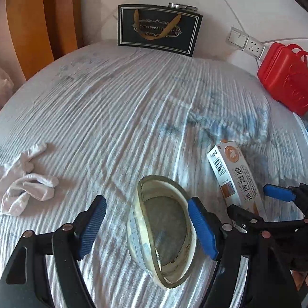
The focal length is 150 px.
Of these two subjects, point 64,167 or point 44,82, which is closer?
point 64,167

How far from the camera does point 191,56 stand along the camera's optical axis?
16.41 inches

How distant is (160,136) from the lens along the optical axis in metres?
0.215

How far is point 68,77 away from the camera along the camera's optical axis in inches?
11.19

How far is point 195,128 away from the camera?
23.4 cm

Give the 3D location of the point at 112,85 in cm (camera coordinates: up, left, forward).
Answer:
(14.6, 8.5, 27.2)

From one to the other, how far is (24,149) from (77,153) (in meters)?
0.113

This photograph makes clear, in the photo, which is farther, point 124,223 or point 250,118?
point 250,118

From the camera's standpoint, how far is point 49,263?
101mm

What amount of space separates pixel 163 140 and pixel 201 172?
7.0cm

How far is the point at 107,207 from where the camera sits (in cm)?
15.4

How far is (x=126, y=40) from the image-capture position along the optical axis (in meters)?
0.393

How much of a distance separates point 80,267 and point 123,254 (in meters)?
0.055

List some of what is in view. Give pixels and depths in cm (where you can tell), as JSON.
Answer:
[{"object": "dark gift bag", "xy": [159, 29]}, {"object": "tape roll", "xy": [162, 234], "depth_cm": 14.6}, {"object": "wall socket", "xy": [249, 42]}, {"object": "red case", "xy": [288, 78]}, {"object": "crumpled white sock", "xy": [24, 183], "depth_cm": 13.3}, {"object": "table", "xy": [111, 106], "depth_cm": 23.8}]

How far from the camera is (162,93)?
0.272 meters

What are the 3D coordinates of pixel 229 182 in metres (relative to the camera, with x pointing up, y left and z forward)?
(-0.034, -0.096, 0.164)

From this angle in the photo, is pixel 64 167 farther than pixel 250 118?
No

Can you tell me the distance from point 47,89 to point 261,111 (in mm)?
563
